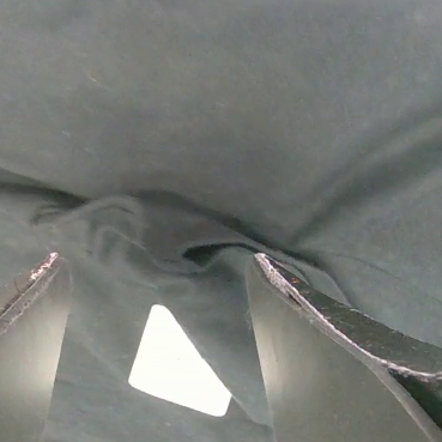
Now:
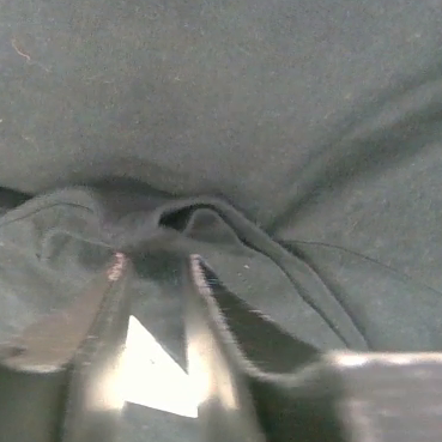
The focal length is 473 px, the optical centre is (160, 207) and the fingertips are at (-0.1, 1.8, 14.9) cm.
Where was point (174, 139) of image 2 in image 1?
[214, 156]
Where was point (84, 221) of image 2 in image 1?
[132, 224]
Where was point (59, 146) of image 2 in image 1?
[115, 159]
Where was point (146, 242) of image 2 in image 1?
[181, 246]
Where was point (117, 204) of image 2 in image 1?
[160, 212]
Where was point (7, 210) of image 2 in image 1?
[67, 210]
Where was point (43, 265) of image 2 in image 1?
[94, 260]
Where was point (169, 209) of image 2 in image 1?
[202, 219]
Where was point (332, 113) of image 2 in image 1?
[352, 139]
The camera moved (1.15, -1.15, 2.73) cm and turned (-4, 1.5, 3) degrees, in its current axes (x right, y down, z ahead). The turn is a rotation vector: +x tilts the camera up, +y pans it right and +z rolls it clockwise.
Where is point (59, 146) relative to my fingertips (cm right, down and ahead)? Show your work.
Same point in image 1: (115, 159)
Lens distortion: small
With the camera's turn undone = (115, 159) rotated by (4, -1.5, -3) degrees = (99, 128)
Disparity in x = 99 - 59 = 40 px
Pixels from centre = 99 - 160 = -61 px
Depth = (focal length × move right - pixels from centre × move ahead) / disparity = (473 × 1.15 - (-61) × 2.73) / 40 = (543.95 - (-166.53)) / 40 = 710.48 / 40 = 17.8 cm
Right of the camera = (x - centre x) × depth / focal length = (59 - 160) × 17.8 / 473 = -3.8 cm
Down from the camera = (y - centre y) × depth / focal length = (146 - 207) × 17.8 / 473 = -2.3 cm
Offset = (right, down, depth) - fingertips = (-3.8, -2.3, 17.8) - (-0.1, 1.8, 14.9) = (-3.7, -4.1, 2.9) cm
Between the fingers? no
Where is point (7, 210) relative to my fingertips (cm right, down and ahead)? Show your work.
Same point in image 1: (67, 210)
Lens distortion: small
With the camera's turn undone = (67, 210) rotated by (4, -1.5, -3) degrees = (53, 182)
Disparity in x = 53 - 7 = 46 px
Pixels from centre = 53 - 160 = -107 px
Depth = (focal length × move right - pixels from centre × move ahead) / disparity = (473 × 1.15 - (-107) × 2.73) / 46 = (543.95 - (-292.11)) / 46 = 836.06 / 46 = 18.2 cm
Right of the camera = (x - centre x) × depth / focal length = (7 - 160) × 18.2 / 473 = -5.9 cm
Down from the camera = (y - centre y) × depth / focal length = (210 - 207) × 18.2 / 473 = 0.1 cm
Offset = (right, down, depth) - fingertips = (-5.9, 0.1, 18.2) - (-0.1, 1.8, 14.9) = (-5.8, -1.7, 3.3) cm
Between the fingers? no
